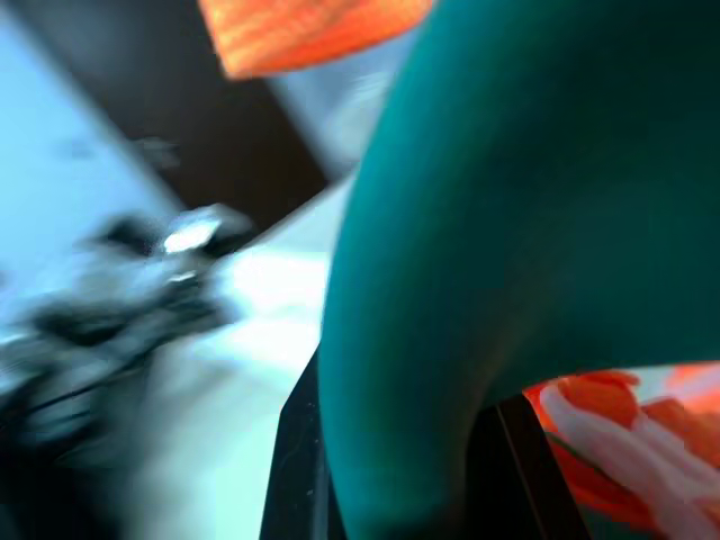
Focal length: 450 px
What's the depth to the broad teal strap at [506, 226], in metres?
Approx. 0.054 m
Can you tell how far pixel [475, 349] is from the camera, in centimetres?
Approx. 6.3 cm
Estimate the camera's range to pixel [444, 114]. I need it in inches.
Approx. 1.7 in
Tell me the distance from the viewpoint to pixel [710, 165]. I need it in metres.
Approx. 0.060 m
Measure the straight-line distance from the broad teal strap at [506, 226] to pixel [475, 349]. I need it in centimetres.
Approx. 1.9 cm
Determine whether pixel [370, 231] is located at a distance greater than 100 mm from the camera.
No
